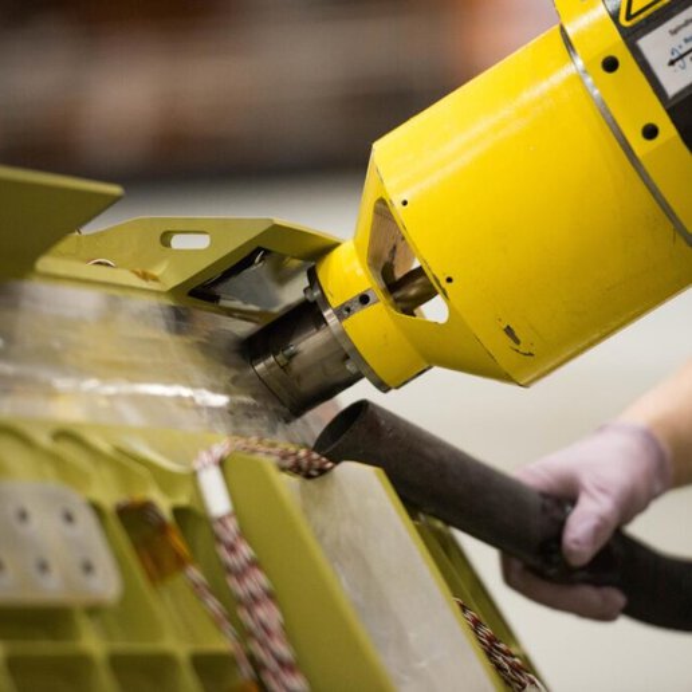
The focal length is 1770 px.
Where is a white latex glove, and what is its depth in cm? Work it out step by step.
Pixel: (597, 508)
Edge pixels: (550, 606), (632, 423)
Apparent size = √((632 - 550)² + (606 - 423)²) = 201 px
Actual size ≈ 13.7 cm
Depth = focal length · actual size / apparent size = 1770 · 13.7 / 201 = 120.6 cm
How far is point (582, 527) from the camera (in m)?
1.118
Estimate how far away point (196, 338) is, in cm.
101.5
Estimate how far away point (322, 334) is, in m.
1.030
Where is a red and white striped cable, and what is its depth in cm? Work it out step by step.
Pixel: (500, 655)
Edge pixels: (455, 598), (539, 691)
Apparent size = √((539 - 455)² + (691 - 598)²) = 125 px
Actual size ≈ 6.8 cm
Depth = focal length · actual size / apparent size = 1770 · 6.8 / 125 = 96.3 cm
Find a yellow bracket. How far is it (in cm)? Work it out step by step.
Pixel: (170, 255)
Edge pixels: (36, 266), (334, 239)
Apparent size = √((334 - 36)² + (266 - 239)²) = 299 px
Actual size ≈ 17.3 cm
Depth = focal length · actual size / apparent size = 1770 · 17.3 / 299 = 102.4 cm
